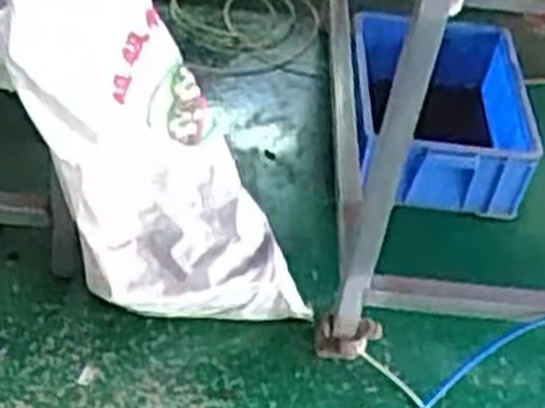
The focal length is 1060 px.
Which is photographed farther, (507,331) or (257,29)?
(257,29)

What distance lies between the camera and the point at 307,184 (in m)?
2.14

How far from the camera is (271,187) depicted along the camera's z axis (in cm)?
213.3

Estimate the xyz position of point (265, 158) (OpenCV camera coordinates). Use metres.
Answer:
(-0.015, -0.094, 2.246)

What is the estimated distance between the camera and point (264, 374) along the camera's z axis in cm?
179.2

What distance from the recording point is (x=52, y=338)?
174.1cm

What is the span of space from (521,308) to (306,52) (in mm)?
916

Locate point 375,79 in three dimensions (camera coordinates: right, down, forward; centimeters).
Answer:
(22.0, -26.9, 234.5)

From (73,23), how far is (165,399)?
62.0 cm

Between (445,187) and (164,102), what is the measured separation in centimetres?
68.1

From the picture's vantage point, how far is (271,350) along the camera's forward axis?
184.0cm

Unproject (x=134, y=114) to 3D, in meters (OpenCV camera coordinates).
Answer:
(-0.212, -0.137, 1.627)

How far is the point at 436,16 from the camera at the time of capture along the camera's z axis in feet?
4.91

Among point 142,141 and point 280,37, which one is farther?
point 280,37

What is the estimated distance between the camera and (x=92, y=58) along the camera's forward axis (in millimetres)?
1524

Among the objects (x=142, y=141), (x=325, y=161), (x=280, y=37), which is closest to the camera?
(x=142, y=141)

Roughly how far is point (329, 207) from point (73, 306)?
0.59m

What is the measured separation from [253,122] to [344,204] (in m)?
0.48

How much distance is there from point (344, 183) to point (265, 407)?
1.455ft

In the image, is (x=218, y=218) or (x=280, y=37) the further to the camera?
(x=280, y=37)

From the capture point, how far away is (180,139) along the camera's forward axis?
173.1cm

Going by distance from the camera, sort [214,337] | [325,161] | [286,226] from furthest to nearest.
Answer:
[325,161]
[286,226]
[214,337]

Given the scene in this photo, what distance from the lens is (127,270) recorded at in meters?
1.69
